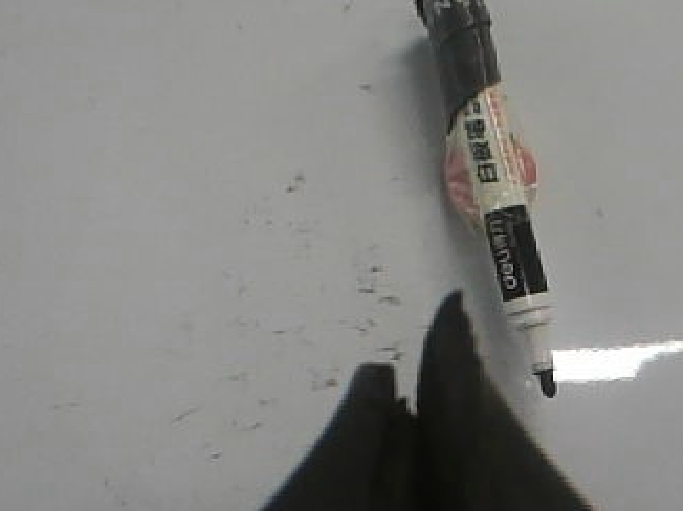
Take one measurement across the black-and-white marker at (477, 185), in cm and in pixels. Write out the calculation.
True size ~ 2.9 cm
Opposite edges: (446, 190), (535, 176)
Size in pixels = sqrt((535 - 446)**2 + (190 - 176)**2) = 90 px
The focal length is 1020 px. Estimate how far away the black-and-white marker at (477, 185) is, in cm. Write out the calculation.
Depth = focal length * true size / size in pixels = 1020 * 2.9 / 90 = 32.9 cm
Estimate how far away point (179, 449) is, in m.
0.328
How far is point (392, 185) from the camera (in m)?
0.344
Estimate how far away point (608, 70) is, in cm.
35.1
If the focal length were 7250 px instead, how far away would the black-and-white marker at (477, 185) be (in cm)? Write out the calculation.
Depth = focal length * true size / size in pixels = 7250 * 2.9 / 90 = 233.6 cm
